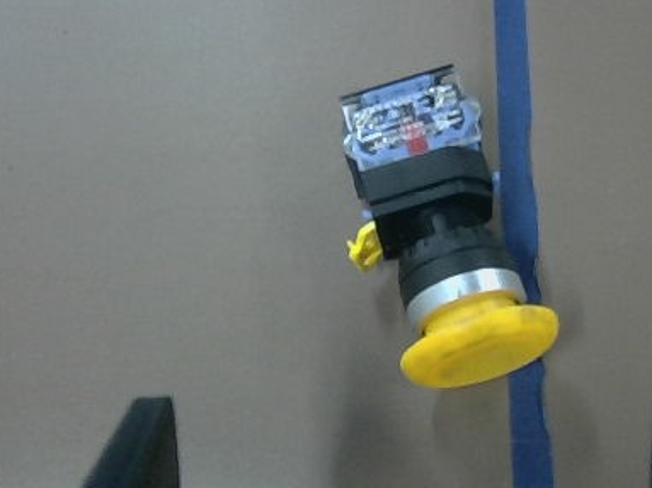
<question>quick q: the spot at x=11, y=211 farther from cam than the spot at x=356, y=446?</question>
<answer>Yes</answer>
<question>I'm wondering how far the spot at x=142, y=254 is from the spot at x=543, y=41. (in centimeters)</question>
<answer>13.6</answer>
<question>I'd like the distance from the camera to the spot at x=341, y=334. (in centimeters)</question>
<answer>21.6</answer>
